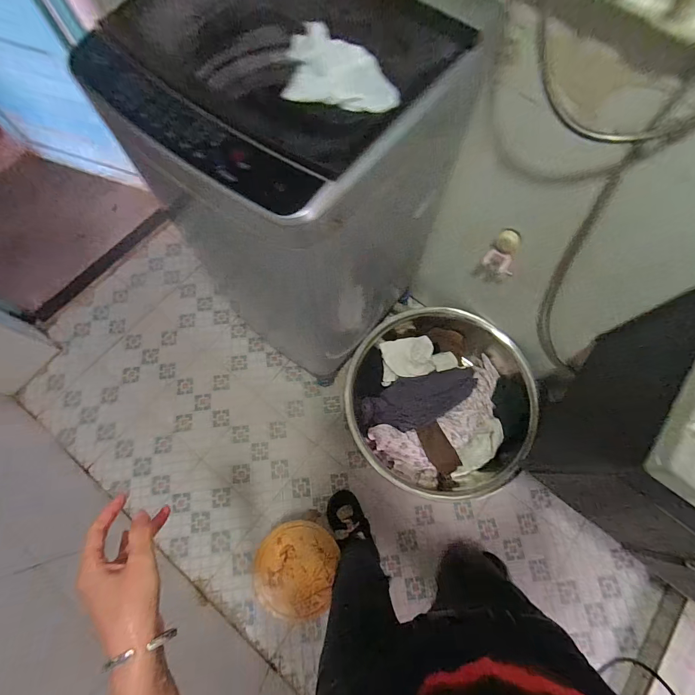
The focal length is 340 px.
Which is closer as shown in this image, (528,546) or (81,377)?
(528,546)

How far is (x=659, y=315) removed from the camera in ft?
2.651

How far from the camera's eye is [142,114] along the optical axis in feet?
1.668

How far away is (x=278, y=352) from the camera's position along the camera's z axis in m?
1.346

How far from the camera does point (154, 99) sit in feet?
1.676

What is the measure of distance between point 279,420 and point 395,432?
430 mm

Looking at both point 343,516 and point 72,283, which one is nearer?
point 343,516

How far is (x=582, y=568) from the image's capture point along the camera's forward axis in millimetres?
1138

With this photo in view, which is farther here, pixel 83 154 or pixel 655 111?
pixel 83 154

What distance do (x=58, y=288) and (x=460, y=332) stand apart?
1731 mm

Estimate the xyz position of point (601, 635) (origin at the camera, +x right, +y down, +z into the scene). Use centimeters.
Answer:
(79.3, 90.1, 107.8)

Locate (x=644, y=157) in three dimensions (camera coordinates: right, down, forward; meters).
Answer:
(0.516, -0.330, 0.598)

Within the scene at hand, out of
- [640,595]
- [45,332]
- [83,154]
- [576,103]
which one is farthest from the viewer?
[83,154]

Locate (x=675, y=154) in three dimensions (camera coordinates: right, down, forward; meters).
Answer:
(0.548, -0.322, 0.576)

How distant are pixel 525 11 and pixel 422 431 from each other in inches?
42.02

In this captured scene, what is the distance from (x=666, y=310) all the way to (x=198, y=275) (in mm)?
1525

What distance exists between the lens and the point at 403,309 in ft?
4.402

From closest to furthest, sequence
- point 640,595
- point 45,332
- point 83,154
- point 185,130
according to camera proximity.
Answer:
point 185,130 → point 640,595 → point 45,332 → point 83,154

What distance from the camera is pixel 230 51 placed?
0.698 m

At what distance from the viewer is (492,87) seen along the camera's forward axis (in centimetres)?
65.4

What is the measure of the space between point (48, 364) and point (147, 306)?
0.404 meters

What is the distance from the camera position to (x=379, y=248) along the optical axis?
4.130 ft

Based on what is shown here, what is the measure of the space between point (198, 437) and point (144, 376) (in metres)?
0.330
